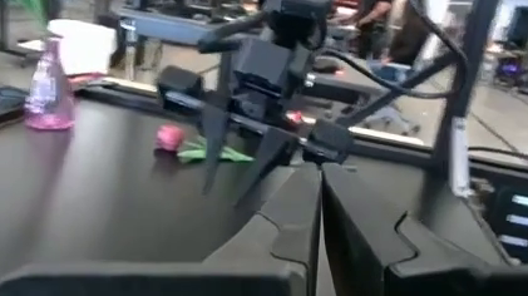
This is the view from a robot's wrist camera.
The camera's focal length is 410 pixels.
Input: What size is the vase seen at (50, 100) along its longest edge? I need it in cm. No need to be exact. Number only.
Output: 14
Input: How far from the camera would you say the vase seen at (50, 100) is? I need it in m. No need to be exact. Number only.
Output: 0.62
